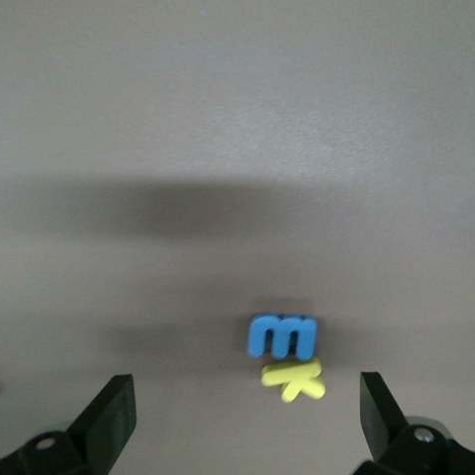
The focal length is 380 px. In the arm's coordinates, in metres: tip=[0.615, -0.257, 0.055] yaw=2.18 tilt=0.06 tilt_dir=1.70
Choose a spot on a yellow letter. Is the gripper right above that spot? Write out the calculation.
Yellow letter: pixel (293, 378)
Spot straight below the gripper: (248, 335)
Error right in the image: about 0.025 m
Error up in the image: about -0.027 m
Image right, in the arm's axes = (cos(yaw), sin(yaw)) = (cos(2.18), sin(2.18)) = (-0.572, 0.820)
Image up, in the arm's axes = (-sin(yaw), cos(yaw)) = (-0.820, -0.572)
Move = error right * image right + error up * image up = 0.025 * (-0.572, 0.820) + (-0.027) * (-0.820, -0.572) = (0.008, 0.036) m
New position = tip + move = (0.615, -0.257) + (0.008, 0.036) = (0.623, -0.221) m
Length of the move = sqrt(0.008^2 + 0.036^2) = 0.037 m
Lined up (within 0.02 m)? 0.037 >= 0.02, so no
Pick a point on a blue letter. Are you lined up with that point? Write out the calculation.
Blue letter: pixel (281, 337)
Spot straight below the gripper: (248, 335)
Error right in the image: about 0.018 m
Error up in the image: about -0.003 m
Image right, in the arm's axes = (cos(yaw), sin(yaw)) = (cos(2.18), sin(2.18)) = (-0.572, 0.820)
Image up, in the arm's axes = (-sin(yaw), cos(yaw)) = (-0.820, -0.572)
Move = error right * image right + error up * image up = 0.018 * (-0.572, 0.820) + (-0.003) * (-0.820, -0.572) = (-0.008, 0.016) m
New position = tip + move = (0.615, -0.257) + (-0.008, 0.016) = (0.607, -0.241) m
Length of the move = sqrt((-0.008)^2 + 0.016^2) = 0.018 m
Lined up (within 0.02 m)? 0.018 < 0.02, so yes
